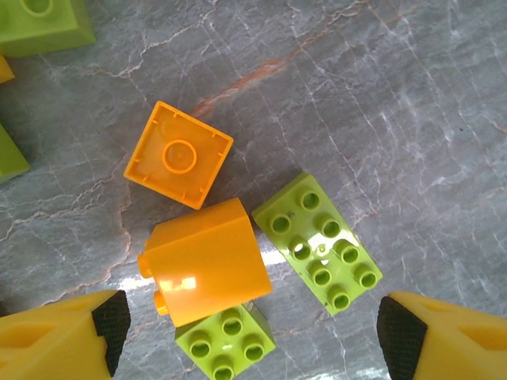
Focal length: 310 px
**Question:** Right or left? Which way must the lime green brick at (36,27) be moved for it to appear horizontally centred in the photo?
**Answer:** right

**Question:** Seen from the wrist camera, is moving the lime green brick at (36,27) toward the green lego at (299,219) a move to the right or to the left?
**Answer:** right

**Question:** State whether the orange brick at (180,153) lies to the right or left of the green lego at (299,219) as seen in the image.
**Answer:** left

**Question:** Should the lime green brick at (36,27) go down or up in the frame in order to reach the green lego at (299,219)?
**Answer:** down

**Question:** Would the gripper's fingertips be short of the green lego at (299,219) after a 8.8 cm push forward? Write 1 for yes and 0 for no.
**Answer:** 0

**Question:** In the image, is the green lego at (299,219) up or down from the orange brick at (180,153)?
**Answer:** down

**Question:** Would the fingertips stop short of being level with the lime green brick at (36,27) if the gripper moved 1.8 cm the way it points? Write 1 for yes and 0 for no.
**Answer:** 1

